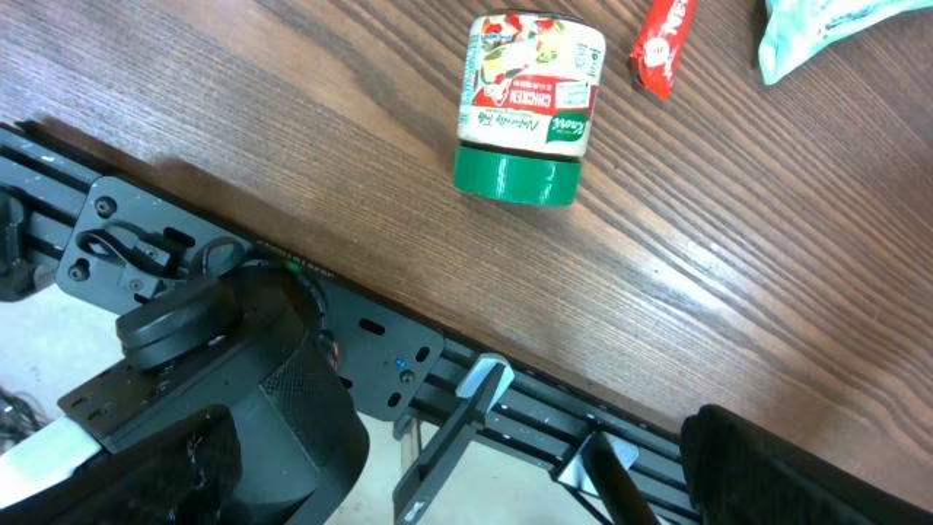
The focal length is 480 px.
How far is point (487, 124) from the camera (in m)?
0.219
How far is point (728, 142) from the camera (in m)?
0.302
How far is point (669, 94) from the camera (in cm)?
27.6
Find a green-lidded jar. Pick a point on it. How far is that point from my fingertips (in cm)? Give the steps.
Where the fingertips would meet: pixel (464, 430), depth ≈ 9.5 cm
Green-lidded jar: pixel (535, 51), depth ≈ 20.7 cm
Ahead = object depth - fingertip depth = 20.7 - 9.5 = 11.2 cm
Right of the fingertips ≈ 3.0 cm
Down from the fingertips ≈ -12.6 cm
Total distance = sqrt(ahead^2 + right^2 + down^2) = sqrt(11.2^2 + 3.0^2 + (-12.6)^2) = 17.1 cm
